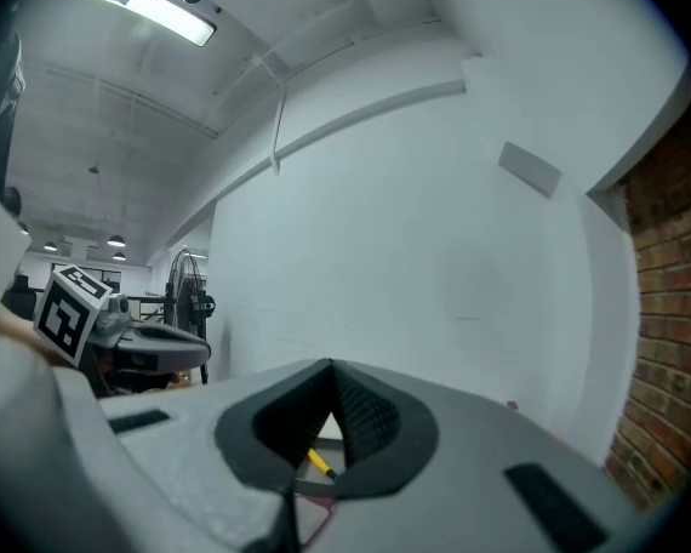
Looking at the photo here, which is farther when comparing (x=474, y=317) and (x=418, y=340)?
(x=418, y=340)

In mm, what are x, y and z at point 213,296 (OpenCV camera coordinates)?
(-1100, 173, 1339)

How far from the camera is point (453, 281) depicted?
58.1 cm

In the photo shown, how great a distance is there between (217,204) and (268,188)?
825mm

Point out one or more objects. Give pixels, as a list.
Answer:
- screwdriver (317, 460)

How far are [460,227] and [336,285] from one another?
0.54m

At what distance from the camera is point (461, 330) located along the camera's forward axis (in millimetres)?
554

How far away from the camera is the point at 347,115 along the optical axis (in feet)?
2.60

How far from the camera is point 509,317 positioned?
0.48 m

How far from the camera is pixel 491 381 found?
479 millimetres

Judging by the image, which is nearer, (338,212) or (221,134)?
(338,212)

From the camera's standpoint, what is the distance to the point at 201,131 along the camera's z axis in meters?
1.55

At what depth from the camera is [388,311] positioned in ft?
2.25

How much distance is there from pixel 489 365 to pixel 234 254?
1.56 m

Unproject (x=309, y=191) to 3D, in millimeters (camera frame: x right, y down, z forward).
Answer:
(-192, -460, 920)

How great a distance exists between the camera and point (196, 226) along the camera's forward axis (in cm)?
195.7

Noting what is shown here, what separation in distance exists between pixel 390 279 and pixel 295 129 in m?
1.11

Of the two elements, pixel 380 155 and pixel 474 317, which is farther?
pixel 380 155
